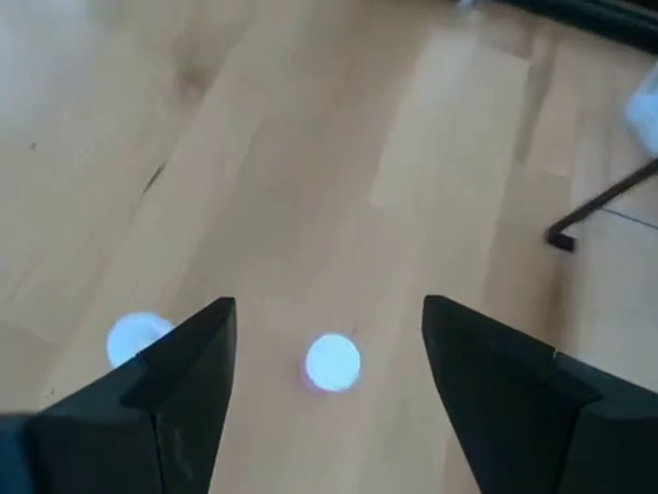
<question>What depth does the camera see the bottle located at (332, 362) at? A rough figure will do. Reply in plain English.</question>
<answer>The range from the camera to the bottle located at (332, 362) is 21 centimeters.</answer>
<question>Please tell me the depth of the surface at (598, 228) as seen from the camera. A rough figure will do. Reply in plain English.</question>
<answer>The camera is separated from the surface at (598, 228) by 29 centimeters.</answer>
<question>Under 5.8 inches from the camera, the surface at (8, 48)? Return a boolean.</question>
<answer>False</answer>
